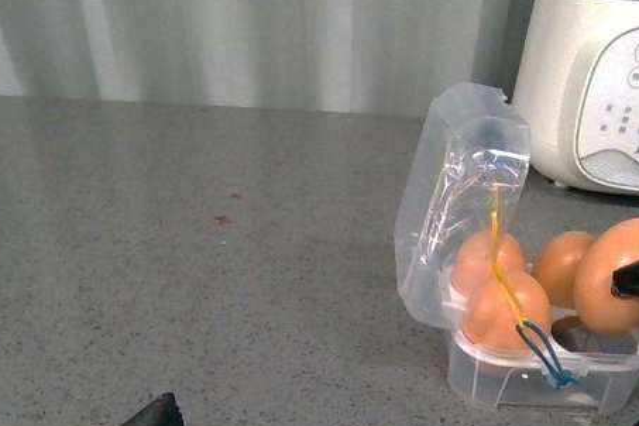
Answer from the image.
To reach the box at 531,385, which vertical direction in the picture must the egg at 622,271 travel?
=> down
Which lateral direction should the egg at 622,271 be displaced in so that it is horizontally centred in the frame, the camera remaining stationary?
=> left
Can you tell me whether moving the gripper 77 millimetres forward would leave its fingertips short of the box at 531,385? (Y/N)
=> Y
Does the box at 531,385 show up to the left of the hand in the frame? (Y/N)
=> N
